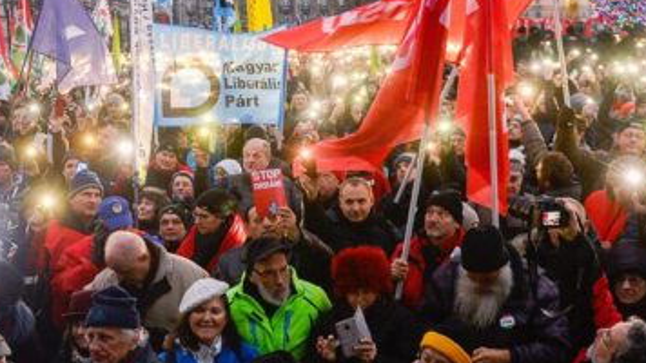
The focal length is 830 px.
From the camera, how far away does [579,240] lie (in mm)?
4003

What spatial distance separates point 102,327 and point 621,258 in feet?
7.71

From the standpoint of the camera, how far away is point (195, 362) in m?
3.51

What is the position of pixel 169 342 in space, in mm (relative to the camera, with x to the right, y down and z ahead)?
(-673, 702, 3636)

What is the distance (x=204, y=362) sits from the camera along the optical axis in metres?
3.53

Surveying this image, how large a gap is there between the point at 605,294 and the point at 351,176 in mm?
1977

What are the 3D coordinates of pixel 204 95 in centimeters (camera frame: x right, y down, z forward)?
(-95, -69, 654)

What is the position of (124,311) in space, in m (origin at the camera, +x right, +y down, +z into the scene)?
(-0.76, 0.49, 3.15)

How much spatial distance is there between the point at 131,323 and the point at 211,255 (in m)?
1.93

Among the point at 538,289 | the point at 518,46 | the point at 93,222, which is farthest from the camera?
the point at 518,46

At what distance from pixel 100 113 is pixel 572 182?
7503 millimetres

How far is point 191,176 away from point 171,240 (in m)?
1.48

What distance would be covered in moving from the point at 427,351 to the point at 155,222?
3.27 meters

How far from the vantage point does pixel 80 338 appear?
3.99 metres

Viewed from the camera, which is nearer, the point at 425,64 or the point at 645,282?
the point at 645,282

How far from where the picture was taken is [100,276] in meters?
4.23

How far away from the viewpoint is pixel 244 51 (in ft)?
21.7

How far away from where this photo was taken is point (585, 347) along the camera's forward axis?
3814mm

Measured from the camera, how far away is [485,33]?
15.2 feet

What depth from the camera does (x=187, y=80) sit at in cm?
644

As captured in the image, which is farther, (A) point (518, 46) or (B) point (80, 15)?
(A) point (518, 46)

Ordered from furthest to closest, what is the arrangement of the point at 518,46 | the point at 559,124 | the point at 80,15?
the point at 518,46, the point at 80,15, the point at 559,124

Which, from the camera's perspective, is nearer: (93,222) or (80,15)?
(93,222)
